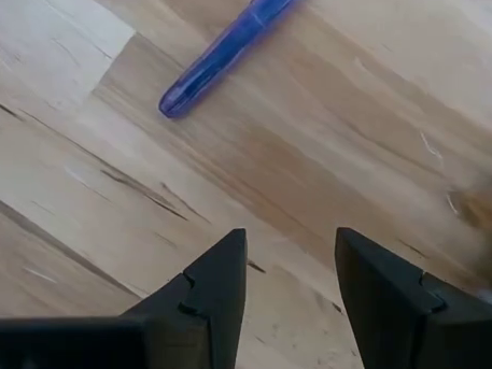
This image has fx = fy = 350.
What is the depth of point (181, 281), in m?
0.071
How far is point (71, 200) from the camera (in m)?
0.146
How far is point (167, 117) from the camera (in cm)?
14.8
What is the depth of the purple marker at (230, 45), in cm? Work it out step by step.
Actual size ≈ 1.2 cm
Endpoints: (220, 35), (241, 56)
Size in pixels = sqrt((241 - 220)^2 + (56 - 35)^2) = 30 px
Distance from the camera = focal length * actual size / size in pixels = 350 * 1.2 / 30 = 14.0 cm
